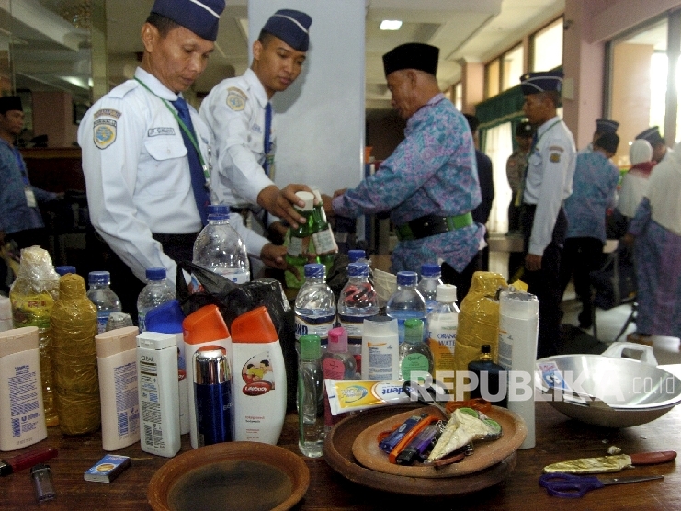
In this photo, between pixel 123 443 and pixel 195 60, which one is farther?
pixel 195 60

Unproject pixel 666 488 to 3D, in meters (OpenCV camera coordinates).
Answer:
(0.49, 0.35, 0.83)

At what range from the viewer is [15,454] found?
964 mm

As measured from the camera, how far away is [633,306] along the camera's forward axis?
4.40 metres

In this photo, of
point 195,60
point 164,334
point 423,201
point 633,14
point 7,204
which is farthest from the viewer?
point 633,14

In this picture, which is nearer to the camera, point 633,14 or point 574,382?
point 574,382

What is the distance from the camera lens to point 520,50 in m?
9.27

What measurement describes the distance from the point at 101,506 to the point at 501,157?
35.2ft

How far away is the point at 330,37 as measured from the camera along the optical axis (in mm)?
3032

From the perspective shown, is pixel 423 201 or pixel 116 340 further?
pixel 423 201

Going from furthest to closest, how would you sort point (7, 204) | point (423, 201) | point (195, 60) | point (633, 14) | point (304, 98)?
point (633, 14), point (7, 204), point (304, 98), point (423, 201), point (195, 60)

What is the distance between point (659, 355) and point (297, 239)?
3.18 meters

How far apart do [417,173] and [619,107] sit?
552 cm

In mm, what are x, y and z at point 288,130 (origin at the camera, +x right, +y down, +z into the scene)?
(-286, -686, 3079)

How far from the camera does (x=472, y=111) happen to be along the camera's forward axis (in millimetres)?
11166

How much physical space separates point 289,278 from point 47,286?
3.55 ft

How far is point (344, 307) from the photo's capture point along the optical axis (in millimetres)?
1228

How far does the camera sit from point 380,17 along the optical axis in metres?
7.26

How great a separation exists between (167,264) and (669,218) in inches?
148

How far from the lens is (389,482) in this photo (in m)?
0.75

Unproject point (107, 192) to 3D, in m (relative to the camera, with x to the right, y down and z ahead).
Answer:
(-0.65, -0.18, 1.60)

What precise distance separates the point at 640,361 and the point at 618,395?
0.10m

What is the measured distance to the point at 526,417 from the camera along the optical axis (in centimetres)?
96
